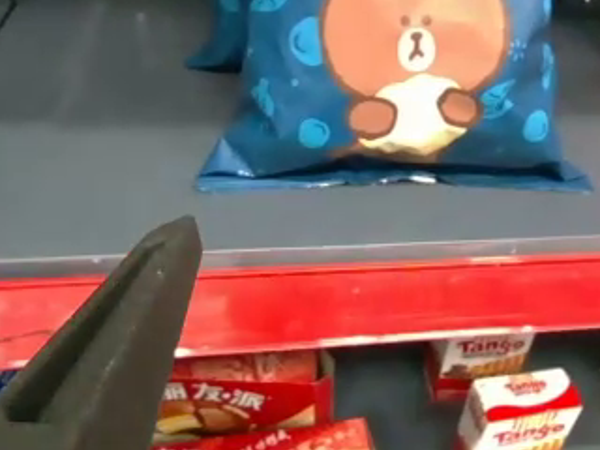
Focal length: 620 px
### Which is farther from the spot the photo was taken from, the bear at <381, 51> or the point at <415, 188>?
The point at <415, 188>.

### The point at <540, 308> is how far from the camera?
28.9 cm.

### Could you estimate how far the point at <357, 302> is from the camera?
28.4 cm.

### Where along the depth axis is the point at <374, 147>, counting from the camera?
29.4 cm.

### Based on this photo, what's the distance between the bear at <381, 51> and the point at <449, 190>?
8.4 cm.

